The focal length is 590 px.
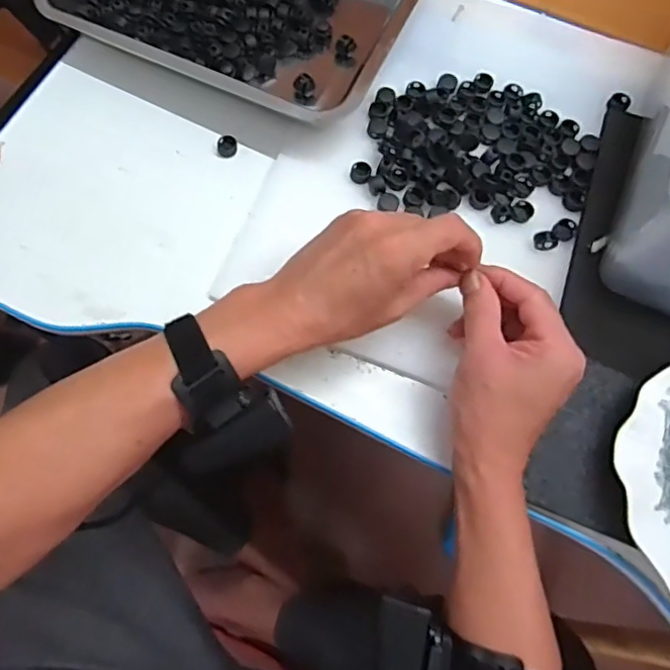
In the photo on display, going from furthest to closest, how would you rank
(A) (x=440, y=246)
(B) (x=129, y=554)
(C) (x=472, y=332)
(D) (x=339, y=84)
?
(B) (x=129, y=554)
(D) (x=339, y=84)
(C) (x=472, y=332)
(A) (x=440, y=246)

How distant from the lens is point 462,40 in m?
0.527

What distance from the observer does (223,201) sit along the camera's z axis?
18.70 inches

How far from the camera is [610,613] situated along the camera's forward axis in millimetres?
1001

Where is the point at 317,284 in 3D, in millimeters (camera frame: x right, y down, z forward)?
(-12, -33, 356)

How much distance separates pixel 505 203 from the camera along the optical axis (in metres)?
0.485

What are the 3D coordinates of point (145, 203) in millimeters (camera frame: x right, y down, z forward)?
(-163, -114, 478)

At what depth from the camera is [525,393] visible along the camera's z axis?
379 mm

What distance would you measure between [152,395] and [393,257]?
161mm

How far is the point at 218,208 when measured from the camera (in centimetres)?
47.3

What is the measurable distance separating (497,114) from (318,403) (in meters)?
0.293

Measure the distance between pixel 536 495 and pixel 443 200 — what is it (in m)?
0.226

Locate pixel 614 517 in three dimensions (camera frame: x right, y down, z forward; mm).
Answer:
(178, 113, 423)

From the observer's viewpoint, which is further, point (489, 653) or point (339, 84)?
point (339, 84)

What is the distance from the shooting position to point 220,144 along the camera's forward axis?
0.482m

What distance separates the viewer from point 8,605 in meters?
0.515

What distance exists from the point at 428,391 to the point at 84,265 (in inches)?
11.32

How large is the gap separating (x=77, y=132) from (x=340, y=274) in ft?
0.988

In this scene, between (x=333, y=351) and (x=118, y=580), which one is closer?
(x=333, y=351)

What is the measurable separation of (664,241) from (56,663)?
0.548 metres

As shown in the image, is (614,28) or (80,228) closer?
(80,228)

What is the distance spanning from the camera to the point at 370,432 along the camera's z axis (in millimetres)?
443

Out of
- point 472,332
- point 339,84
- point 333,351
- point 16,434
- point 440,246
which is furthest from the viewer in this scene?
point 339,84
